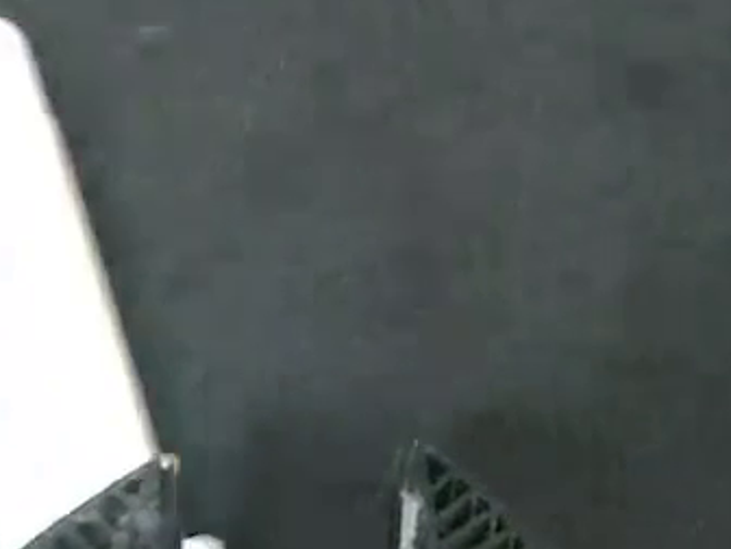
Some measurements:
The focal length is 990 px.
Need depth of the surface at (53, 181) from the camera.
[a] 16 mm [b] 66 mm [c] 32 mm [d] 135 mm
[d] 135 mm
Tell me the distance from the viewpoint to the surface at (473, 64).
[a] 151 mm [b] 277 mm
[a] 151 mm
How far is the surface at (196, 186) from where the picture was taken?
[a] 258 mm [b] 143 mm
[b] 143 mm
